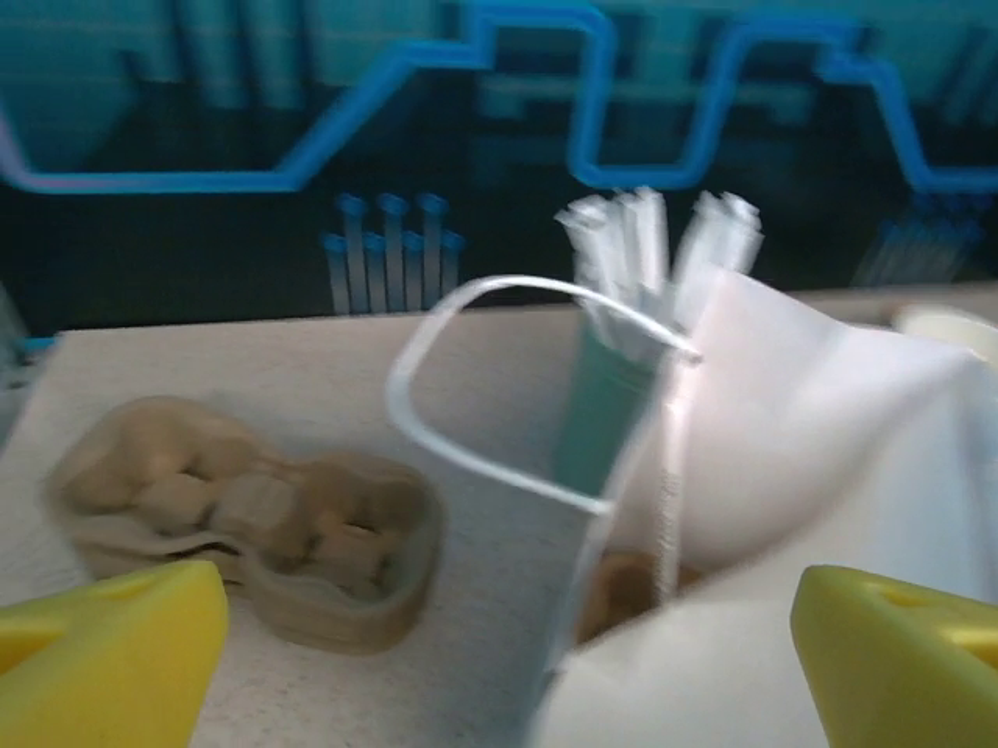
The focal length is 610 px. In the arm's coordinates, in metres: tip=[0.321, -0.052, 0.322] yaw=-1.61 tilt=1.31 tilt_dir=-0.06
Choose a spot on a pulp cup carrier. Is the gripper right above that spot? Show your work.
Pulp cup carrier: at (250, 530)
Where the gripper would land: below the picture
Offset right in the picture ~ -0.124 m
Offset up in the picture ~ 0.142 m
Picture right, in the arm's axes = (cos(yaw), sin(yaw)) = (cos(-1.61), sin(-1.61)) = (-0.039, -0.999)
Picture up, in the arm's axes = (-sin(yaw), cos(yaw)) = (0.999, -0.039)
Move = offset right * picture right + offset up * picture up = -0.124 * (-0.039, -0.999) + 0.142 * (0.999, -0.039) = (0.147, 0.118) m
New position = tip + move = (0.321, -0.052) + (0.147, 0.118) = (0.468, 0.066) m
Length of the move = sqrt(0.147**2 + 0.118**2) = 0.189 m
Lined up (within 0.02 m)? 0.189 >= 0.02, so no
